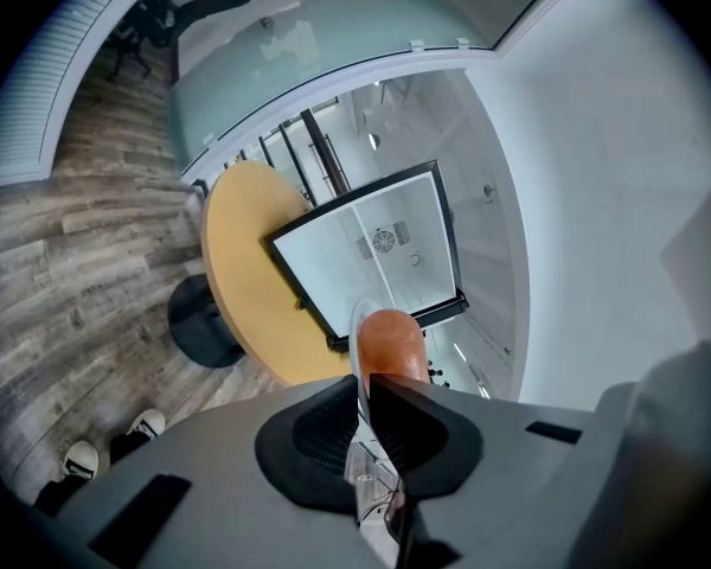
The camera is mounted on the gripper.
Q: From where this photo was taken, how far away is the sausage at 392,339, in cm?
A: Roughly 10.8 centimetres.
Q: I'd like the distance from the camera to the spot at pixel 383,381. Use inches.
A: Roughly 3.7 inches.
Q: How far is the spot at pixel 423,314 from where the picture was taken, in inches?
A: Roughly 21.4 inches.
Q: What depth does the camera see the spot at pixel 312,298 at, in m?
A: Roughly 0.531 metres.
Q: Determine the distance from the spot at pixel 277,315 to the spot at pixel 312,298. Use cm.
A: Roughly 13.2 centimetres.
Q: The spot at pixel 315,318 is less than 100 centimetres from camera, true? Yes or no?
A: Yes.
